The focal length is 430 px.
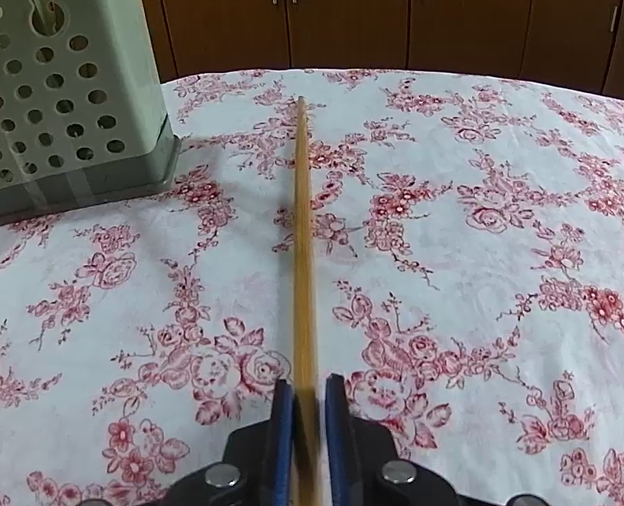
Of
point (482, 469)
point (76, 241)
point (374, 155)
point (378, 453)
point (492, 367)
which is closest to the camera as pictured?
point (378, 453)

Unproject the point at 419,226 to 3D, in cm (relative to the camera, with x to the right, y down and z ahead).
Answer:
(4.7, -1.2, 18.3)

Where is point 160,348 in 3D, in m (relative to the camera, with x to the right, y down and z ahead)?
(-0.055, 0.034, 0.143)

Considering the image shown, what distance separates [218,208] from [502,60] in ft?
4.64

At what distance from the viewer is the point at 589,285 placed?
15.5cm

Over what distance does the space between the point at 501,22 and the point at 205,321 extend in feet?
4.68

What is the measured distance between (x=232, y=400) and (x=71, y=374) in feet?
0.21

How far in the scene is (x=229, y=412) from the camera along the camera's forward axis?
12.5 cm

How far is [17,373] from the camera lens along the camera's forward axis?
0.13 metres

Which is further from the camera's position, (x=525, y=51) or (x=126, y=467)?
(x=525, y=51)

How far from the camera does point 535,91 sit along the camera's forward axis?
11.72 inches

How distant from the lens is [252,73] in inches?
12.18

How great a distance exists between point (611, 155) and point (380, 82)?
0.17m

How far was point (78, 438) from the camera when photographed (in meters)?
0.12

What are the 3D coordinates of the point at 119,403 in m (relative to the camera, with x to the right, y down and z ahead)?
(-0.066, 0.050, 0.127)

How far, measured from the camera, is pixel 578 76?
1245 millimetres

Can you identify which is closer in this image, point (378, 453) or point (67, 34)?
point (378, 453)

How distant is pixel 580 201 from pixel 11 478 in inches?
11.30

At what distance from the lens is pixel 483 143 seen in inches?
9.21

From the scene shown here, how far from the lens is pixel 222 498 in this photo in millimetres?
66

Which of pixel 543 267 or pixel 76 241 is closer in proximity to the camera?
pixel 543 267

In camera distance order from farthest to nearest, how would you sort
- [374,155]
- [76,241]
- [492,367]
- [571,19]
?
[571,19] > [374,155] > [76,241] > [492,367]

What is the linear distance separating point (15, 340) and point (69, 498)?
78 millimetres
